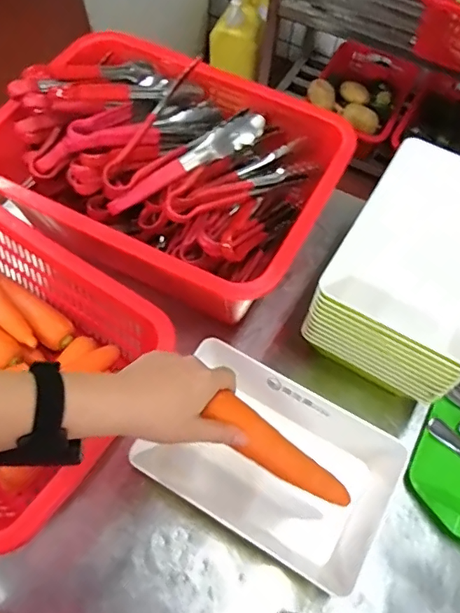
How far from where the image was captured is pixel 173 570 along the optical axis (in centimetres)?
61.0

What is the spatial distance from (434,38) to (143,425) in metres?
1.359

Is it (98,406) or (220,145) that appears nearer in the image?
(98,406)

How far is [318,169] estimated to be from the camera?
0.708 meters

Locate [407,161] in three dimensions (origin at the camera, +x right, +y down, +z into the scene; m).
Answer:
(0.233, -0.190, 0.673)

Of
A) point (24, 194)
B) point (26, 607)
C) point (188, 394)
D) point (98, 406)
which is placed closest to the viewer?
point (98, 406)

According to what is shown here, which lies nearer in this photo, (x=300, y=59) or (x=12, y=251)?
(x=12, y=251)

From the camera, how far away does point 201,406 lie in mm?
450

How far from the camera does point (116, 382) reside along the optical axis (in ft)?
1.372

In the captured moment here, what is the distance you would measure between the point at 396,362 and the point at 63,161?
1.734 feet

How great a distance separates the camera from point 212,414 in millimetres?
477

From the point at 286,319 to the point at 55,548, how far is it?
1.433 feet

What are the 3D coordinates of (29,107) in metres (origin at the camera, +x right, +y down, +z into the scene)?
(-0.274, -0.271, 0.682)

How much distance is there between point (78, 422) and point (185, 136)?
0.458 metres

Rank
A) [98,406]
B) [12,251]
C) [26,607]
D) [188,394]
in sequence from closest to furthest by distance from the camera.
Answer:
[98,406] → [188,394] → [26,607] → [12,251]

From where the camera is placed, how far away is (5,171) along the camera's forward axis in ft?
2.417

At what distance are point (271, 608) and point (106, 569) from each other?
0.203 metres

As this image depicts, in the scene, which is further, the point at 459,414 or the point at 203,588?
the point at 459,414

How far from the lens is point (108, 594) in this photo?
1.967 ft

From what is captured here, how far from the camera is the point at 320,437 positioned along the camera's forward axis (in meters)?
0.647

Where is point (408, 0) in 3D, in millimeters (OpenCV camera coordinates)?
(603, -1040, 1738)

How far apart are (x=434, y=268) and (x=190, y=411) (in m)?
0.387

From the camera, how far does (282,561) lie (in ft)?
1.997
